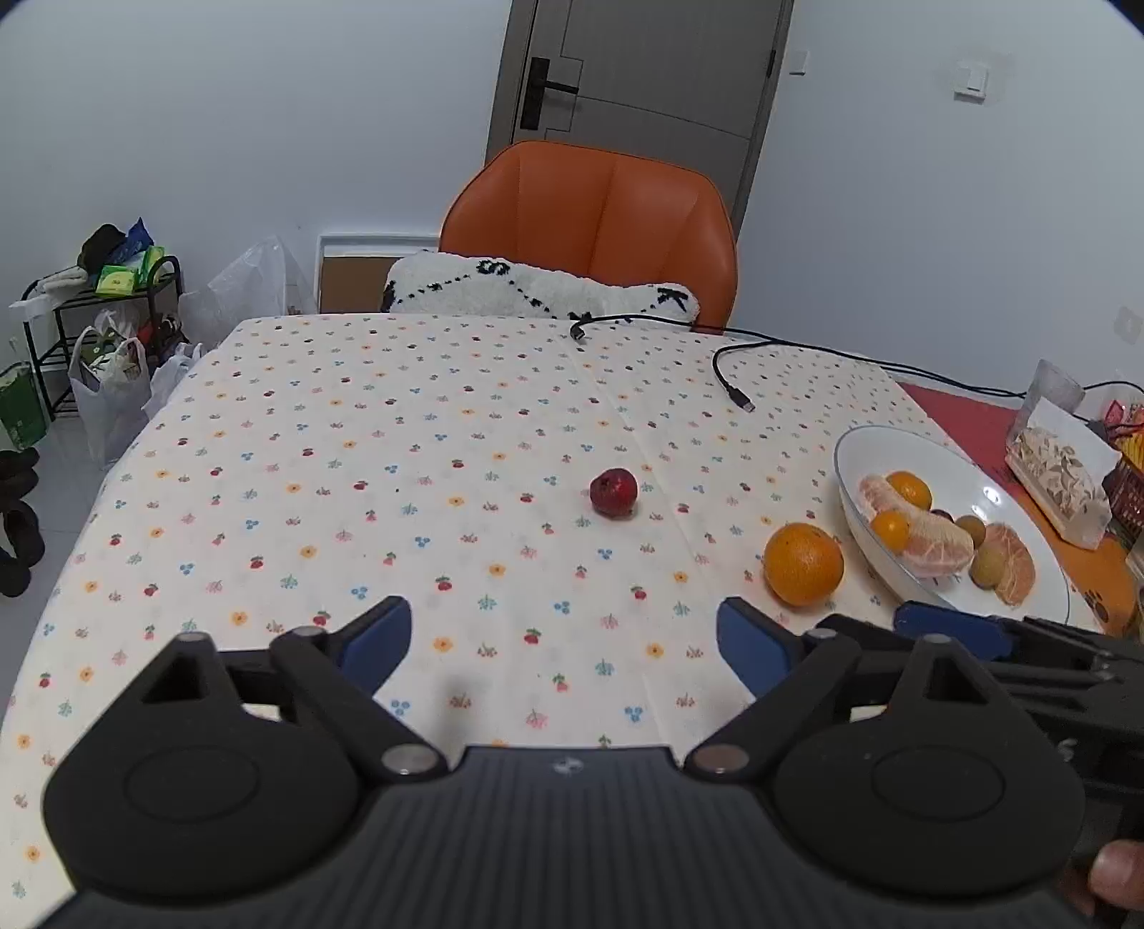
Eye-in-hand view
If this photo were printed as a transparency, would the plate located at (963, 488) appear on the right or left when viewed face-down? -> left
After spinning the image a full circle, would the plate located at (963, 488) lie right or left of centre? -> right
